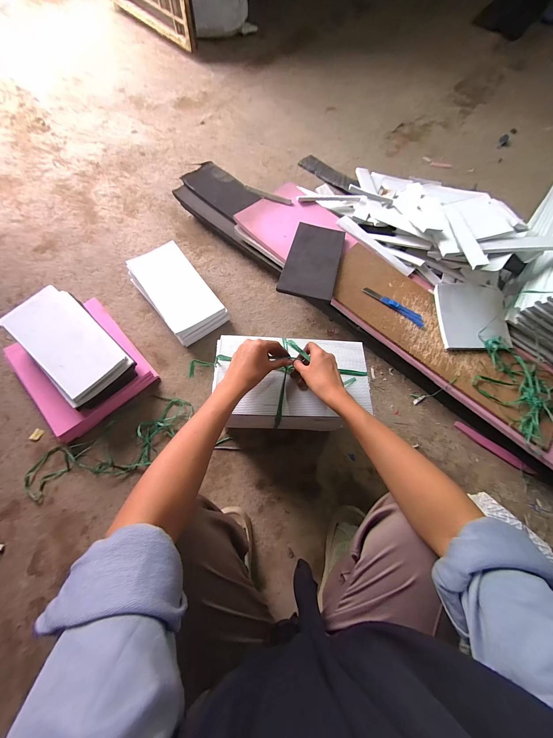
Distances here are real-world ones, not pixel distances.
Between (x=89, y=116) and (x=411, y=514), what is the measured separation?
174.3 cm

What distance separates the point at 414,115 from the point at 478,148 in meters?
0.34

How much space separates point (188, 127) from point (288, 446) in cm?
138.2

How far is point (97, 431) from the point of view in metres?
0.64

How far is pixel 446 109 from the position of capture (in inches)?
50.63

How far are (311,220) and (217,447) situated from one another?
0.76 metres

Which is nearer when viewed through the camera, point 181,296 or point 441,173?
point 181,296

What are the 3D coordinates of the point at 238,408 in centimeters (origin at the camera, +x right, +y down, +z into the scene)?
(-6.7, 7.0, 45.1)

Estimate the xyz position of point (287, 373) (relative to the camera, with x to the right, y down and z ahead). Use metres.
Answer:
(0.021, 0.008, 0.482)

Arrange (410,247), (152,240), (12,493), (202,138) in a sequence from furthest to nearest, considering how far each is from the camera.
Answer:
1. (202,138)
2. (152,240)
3. (410,247)
4. (12,493)

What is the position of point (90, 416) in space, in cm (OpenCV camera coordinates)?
(-44.5, 11.5, 61.9)

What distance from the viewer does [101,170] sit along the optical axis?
99.1 centimetres

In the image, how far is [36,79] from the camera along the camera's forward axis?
1.18 meters

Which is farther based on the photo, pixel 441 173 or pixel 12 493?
pixel 441 173

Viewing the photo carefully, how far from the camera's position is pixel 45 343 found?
588mm

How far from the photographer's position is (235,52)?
137.9cm

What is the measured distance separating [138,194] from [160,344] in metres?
0.64

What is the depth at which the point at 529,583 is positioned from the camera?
201mm

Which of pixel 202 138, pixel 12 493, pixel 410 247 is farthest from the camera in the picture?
pixel 202 138

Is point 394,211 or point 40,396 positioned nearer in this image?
point 40,396

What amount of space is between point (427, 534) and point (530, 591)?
94 millimetres

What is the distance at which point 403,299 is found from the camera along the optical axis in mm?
756

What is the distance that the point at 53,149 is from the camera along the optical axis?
1.02m
